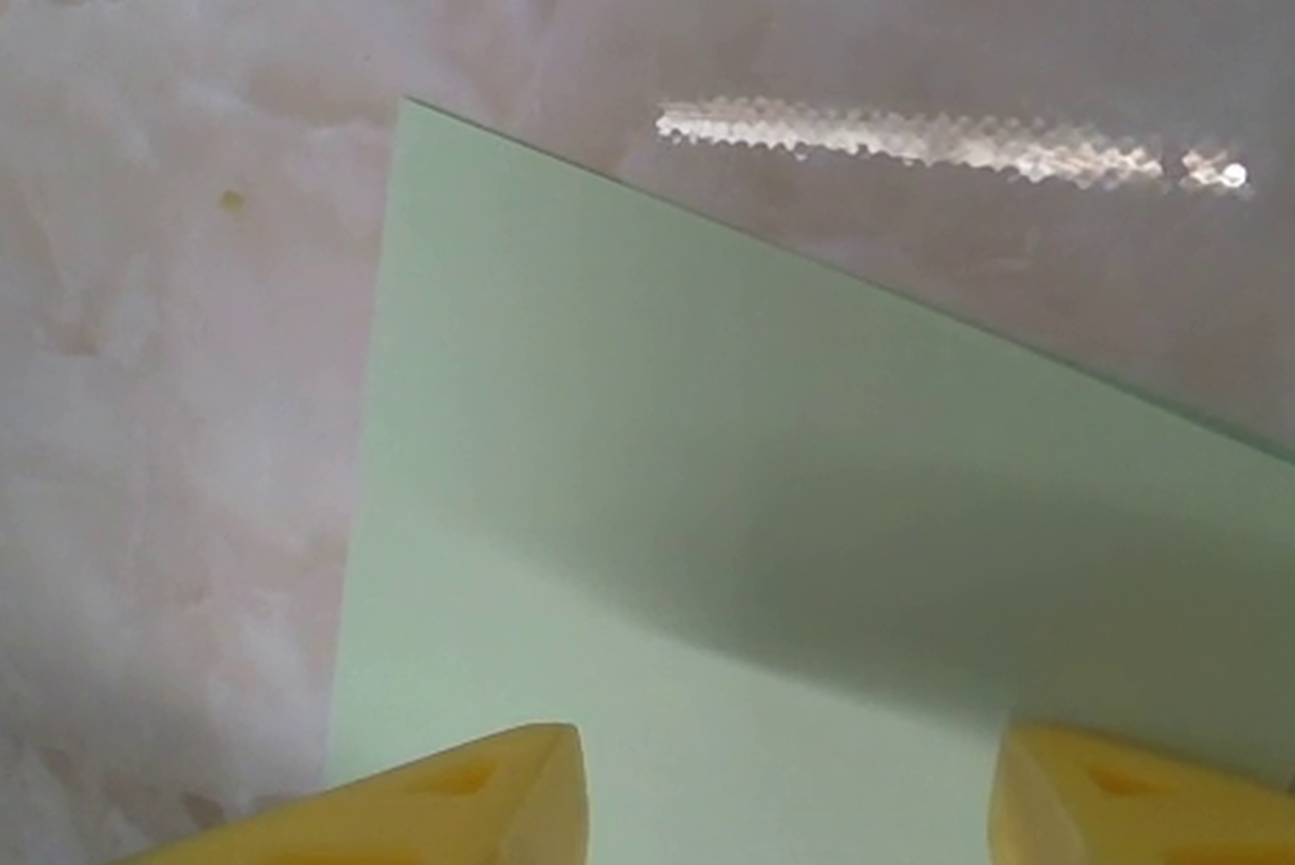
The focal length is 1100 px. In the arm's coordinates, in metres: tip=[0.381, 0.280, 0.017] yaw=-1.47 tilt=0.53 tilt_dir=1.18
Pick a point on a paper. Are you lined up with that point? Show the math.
Paper: pixel (718, 504)
Spot straight below the gripper: (835, 732)
Error right in the picture ≈ -0.012 m
Error up in the picture ≈ 0.020 m
Picture right, in the arm's axes = (cos(yaw), sin(yaw)) = (cos(-1.47), sin(-1.47)) = (0.101, -0.995)
Picture up, in the arm's axes = (-sin(yaw), cos(yaw)) = (0.995, 0.101)
Move = error right × picture right + error up × picture up = -0.012 × (0.101, -0.995) + 0.020 × (0.995, 0.101) = (0.019, 0.014) m
Goal = tip + move = (0.381, 0.280) + (0.019, 0.014) = (0.400, 0.294) m
Distance to move = √(0.019² + 0.014²) = 0.024 m
Lined up (within 0.02 m)? 0.024 ≥ 0.02, so no
